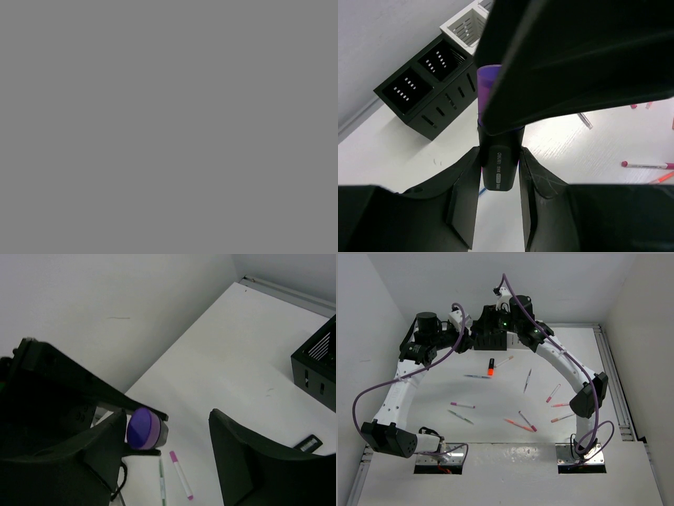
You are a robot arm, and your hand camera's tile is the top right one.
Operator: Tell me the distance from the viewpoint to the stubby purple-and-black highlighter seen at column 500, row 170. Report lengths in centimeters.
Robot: 14.1cm
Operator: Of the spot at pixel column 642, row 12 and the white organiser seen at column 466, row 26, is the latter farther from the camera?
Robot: yes
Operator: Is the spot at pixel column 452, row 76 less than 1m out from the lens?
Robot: yes
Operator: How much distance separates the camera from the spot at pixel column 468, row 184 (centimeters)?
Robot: 11.1cm
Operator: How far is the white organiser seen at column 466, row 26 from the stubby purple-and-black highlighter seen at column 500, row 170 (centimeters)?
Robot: 44.6cm
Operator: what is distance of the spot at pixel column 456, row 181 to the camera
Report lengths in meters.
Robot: 0.086m
